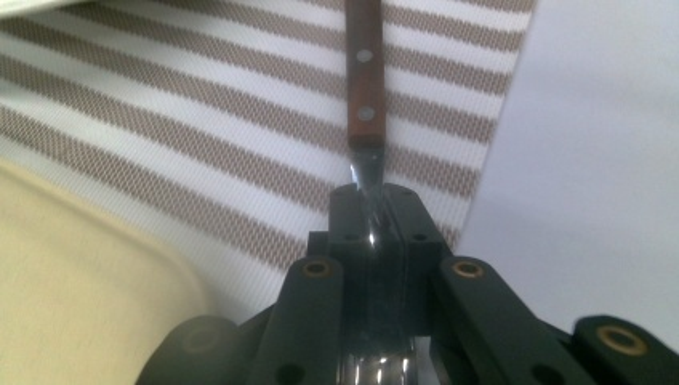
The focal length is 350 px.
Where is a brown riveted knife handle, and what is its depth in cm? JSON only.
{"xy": [365, 129], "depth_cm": 11.3}
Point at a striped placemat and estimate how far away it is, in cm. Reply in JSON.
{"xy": [173, 108], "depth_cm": 14.1}
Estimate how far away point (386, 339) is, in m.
0.08
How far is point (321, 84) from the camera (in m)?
0.14
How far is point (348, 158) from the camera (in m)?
0.11
